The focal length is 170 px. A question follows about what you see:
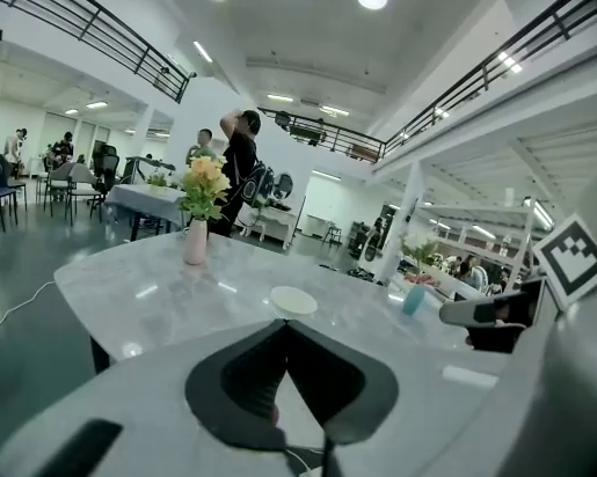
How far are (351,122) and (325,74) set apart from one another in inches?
75.39

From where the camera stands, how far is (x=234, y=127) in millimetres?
1226

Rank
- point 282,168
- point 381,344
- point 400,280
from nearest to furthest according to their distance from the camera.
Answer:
point 381,344 → point 400,280 → point 282,168

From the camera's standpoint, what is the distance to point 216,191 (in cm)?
44.8

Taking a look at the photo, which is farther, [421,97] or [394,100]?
[394,100]

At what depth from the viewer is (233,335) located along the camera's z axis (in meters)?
0.268

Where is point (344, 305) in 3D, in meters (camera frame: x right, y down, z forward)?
(0.141, 0.201, 0.506)

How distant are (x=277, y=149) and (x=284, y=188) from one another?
871 mm

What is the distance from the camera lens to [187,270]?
399 millimetres

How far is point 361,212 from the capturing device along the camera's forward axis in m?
5.547

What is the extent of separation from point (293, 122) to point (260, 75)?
2502mm

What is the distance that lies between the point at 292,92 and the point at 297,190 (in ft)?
14.905

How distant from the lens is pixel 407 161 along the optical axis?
3028 millimetres

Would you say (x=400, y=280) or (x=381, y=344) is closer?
(x=381, y=344)

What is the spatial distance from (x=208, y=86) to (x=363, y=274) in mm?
5582

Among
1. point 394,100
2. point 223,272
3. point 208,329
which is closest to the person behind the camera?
point 208,329

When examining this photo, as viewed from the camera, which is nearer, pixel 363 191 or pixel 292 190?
pixel 292 190

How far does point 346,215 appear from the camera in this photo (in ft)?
18.395

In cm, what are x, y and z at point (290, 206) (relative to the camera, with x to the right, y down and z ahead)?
(-17.1, -68.5, 370.0)

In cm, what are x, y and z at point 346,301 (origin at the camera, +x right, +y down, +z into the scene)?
(15.1, 19.9, 53.0)

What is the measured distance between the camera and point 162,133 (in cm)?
343.1

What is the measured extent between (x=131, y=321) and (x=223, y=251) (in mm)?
413

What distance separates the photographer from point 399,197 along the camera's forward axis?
5.190 meters
